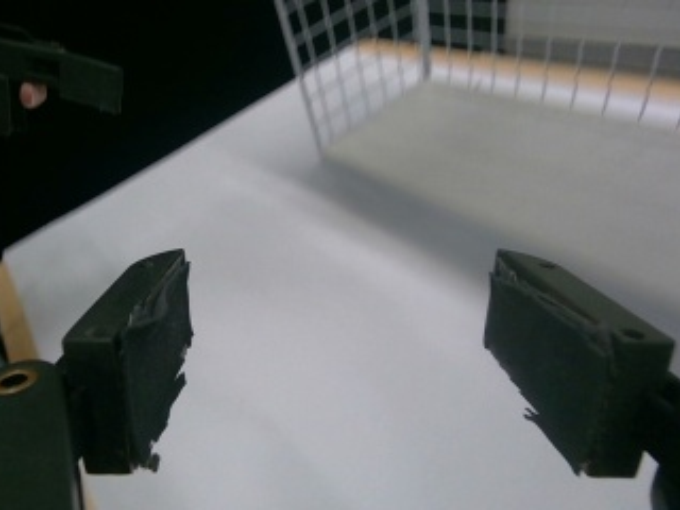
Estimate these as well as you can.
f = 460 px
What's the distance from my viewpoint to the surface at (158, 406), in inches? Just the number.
3.1
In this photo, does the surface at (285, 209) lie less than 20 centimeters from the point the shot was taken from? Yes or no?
No
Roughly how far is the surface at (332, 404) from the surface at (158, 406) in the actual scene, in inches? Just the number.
7.7
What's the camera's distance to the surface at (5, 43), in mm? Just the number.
224
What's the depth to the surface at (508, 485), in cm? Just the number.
21.7
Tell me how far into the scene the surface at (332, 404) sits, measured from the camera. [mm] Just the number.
263
